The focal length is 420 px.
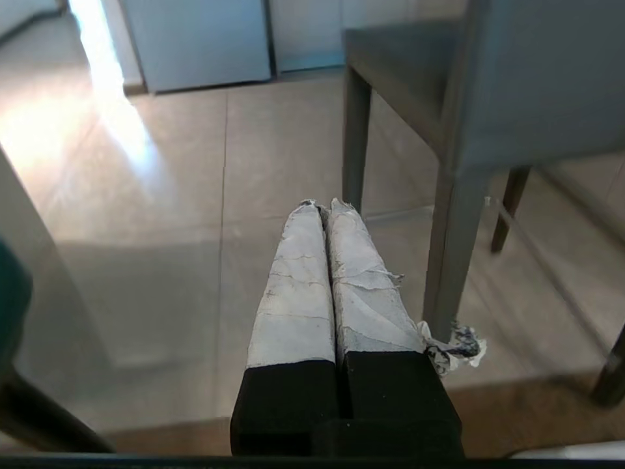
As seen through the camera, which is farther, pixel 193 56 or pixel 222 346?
pixel 193 56

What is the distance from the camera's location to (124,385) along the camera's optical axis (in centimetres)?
88.4

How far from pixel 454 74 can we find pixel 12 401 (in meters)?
0.478

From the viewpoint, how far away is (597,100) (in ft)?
1.356

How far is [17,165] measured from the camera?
1.670 m

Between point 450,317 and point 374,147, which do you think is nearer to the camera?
point 450,317

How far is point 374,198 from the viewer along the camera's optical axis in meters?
1.394

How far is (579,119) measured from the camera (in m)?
0.424

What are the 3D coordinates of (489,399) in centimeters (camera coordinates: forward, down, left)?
(84.9, 32.6, -34.6)

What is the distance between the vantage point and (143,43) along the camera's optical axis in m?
2.027

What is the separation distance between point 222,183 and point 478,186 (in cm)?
115.9

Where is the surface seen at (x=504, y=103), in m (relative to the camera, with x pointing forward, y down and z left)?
(0.399, -0.120, -0.174)

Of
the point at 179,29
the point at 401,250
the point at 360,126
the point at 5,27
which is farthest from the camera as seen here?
the point at 5,27

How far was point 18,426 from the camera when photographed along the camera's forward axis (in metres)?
0.330

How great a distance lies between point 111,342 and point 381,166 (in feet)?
3.453

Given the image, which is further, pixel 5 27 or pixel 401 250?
pixel 5 27

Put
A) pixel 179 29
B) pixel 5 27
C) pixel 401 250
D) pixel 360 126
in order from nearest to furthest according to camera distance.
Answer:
pixel 360 126 → pixel 401 250 → pixel 179 29 → pixel 5 27

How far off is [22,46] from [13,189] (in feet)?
9.259

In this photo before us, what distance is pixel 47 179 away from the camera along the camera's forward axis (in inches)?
61.94

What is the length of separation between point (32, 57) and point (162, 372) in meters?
3.023

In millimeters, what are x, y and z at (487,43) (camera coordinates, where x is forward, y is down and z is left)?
(363, -159, -145)

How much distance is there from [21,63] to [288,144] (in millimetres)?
2359

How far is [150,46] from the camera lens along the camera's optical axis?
2.044 m
